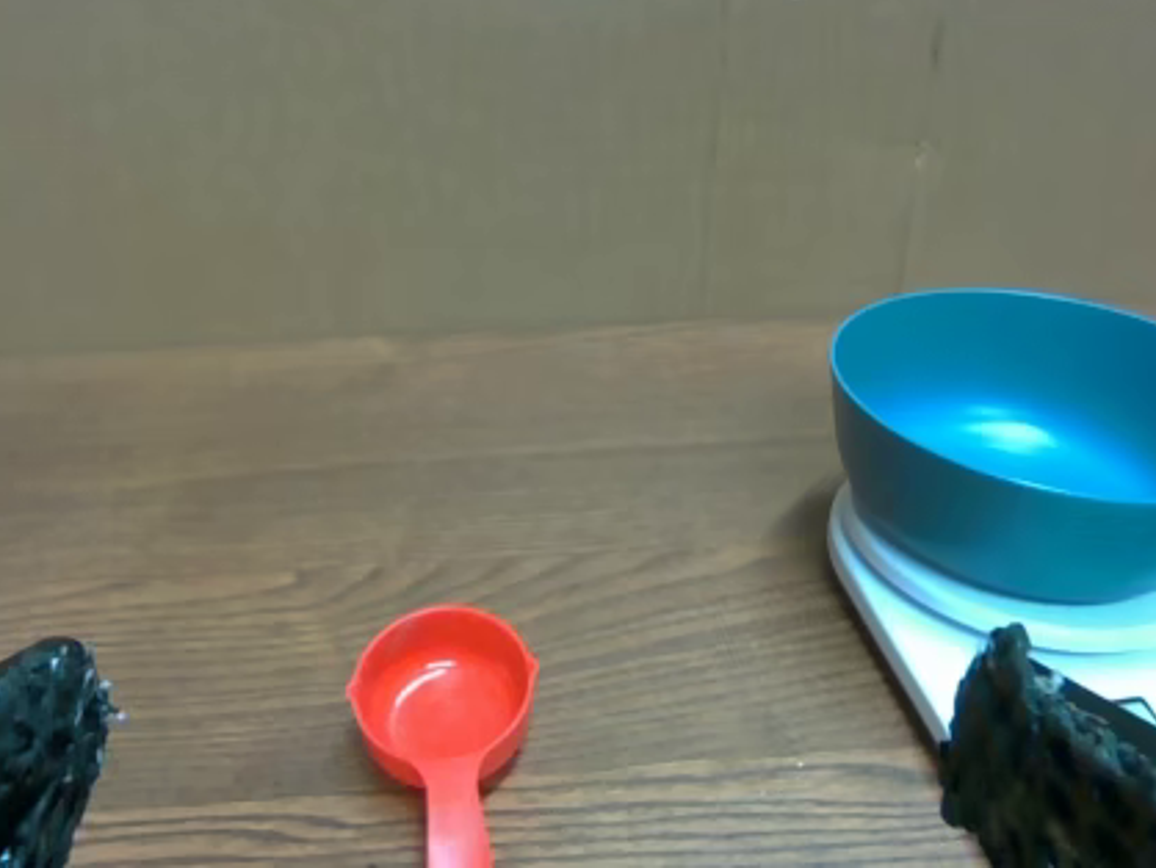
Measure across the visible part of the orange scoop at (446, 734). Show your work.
Physical size ≈ 5.8 cm
Edge pixels: (354, 711), (512, 752)
Size in the image = √((512 − 354)² + (752 − 711)²) = 163 px
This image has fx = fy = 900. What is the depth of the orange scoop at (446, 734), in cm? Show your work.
Depth = focal length × physical size ÷ size in the image = 900 × 5.8 ÷ 163 = 32.0 cm
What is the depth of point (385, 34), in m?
0.548
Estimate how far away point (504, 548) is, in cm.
42.5
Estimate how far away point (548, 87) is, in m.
0.569
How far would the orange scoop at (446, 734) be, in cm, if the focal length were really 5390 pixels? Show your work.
Depth = focal length × physical size ÷ size in the image = 5390 × 5.8 ÷ 163 = 191.8 cm
